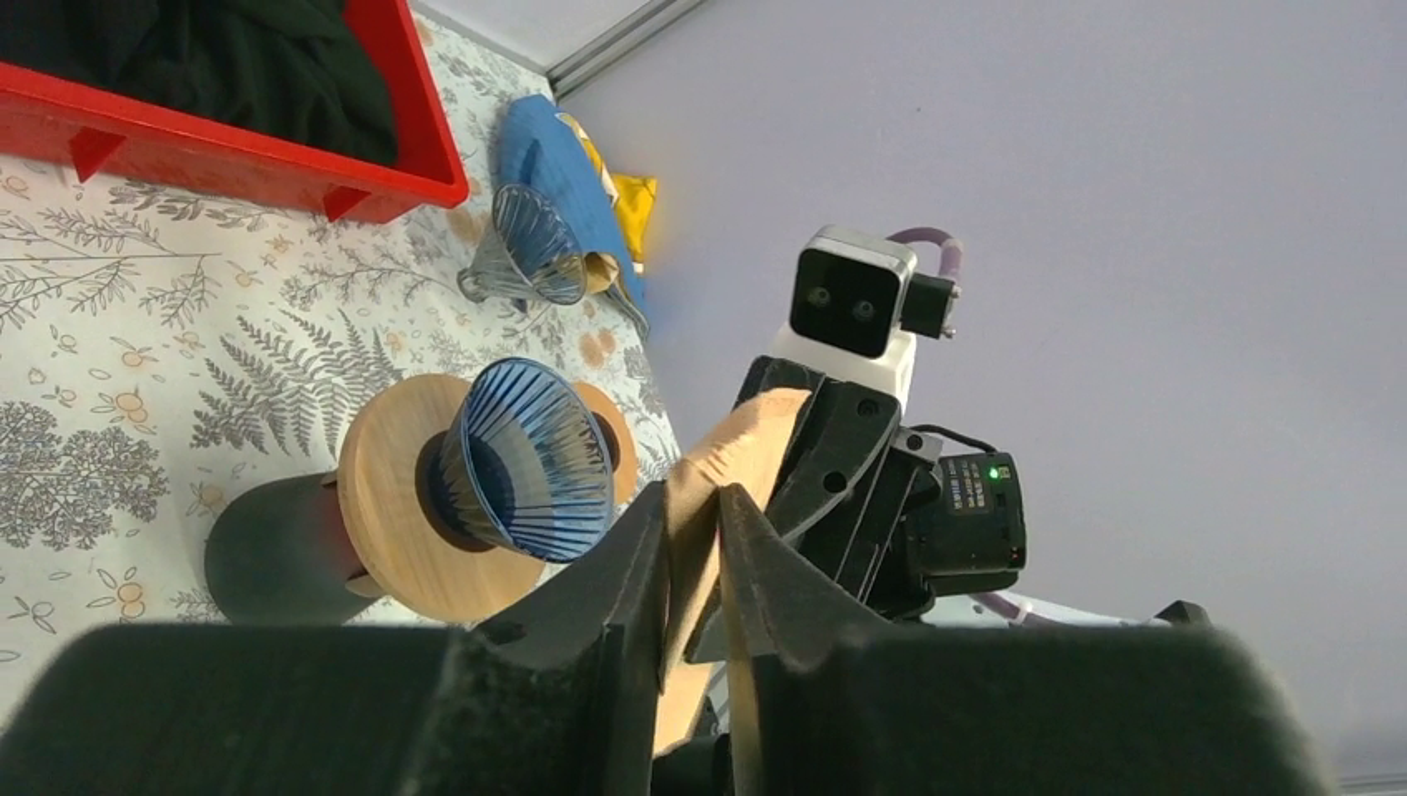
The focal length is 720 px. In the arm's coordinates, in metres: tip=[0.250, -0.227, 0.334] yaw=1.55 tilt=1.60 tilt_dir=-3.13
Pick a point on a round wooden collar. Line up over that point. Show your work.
Round wooden collar: pixel (457, 584)
Where the gripper would land: (12, 759)
Gap right in the picture ≈ 0.078 m
Gap up in the picture ≈ 0.068 m
Picture right, in the arm's axes = (cos(yaw), sin(yaw)) = (cos(1.55), sin(1.55)) = (0.021, 1.000)
Picture up, in the arm's axes = (-sin(yaw), cos(yaw)) = (-1.000, 0.021)
Move = gap right × picture right + gap up × picture up = 0.078 × (0.021, 1.000) + 0.068 × (-1.000, 0.021) = (-0.066, 0.079) m
Goal = tip + move = (0.250, -0.227) + (-0.066, 0.079) = (0.184, -0.148) m
Length of the move = √((-0.066)² + 0.079²) = 0.103 m
Already lined up (within 0.02 m)? 0.103 ≥ 0.02, so no
